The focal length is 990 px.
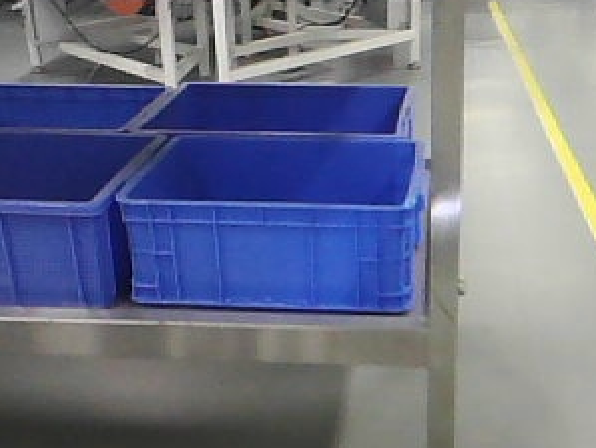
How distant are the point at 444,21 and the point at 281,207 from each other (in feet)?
1.129

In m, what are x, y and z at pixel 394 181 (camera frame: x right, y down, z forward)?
(0.155, -0.067, 1.577)

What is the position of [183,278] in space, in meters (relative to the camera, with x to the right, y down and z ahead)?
(-0.156, 0.075, 1.373)

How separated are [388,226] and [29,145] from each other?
0.675 metres

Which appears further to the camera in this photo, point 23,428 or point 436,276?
point 23,428

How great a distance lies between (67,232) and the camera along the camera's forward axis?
1344 millimetres

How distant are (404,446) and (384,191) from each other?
0.473m

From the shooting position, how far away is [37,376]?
197.9 centimetres

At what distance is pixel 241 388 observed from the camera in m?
1.923

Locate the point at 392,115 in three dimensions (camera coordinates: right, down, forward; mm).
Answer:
(171, -195, 1787)

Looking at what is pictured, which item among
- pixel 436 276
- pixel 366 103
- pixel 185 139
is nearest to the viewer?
pixel 436 276

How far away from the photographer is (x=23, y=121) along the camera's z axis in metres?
1.885

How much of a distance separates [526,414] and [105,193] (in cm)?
87.9

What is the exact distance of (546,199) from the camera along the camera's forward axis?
276.9cm

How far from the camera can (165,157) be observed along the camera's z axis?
1.532 meters

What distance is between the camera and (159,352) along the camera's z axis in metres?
1.349

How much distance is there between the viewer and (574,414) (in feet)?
5.818

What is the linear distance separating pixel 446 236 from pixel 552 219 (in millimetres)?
1503

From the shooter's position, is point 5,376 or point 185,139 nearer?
point 185,139

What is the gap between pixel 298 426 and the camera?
5.902ft

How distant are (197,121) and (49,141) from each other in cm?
27.7

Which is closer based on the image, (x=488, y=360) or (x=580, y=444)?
(x=580, y=444)

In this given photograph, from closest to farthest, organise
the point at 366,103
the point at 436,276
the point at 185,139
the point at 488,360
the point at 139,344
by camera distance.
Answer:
the point at 436,276, the point at 139,344, the point at 185,139, the point at 366,103, the point at 488,360
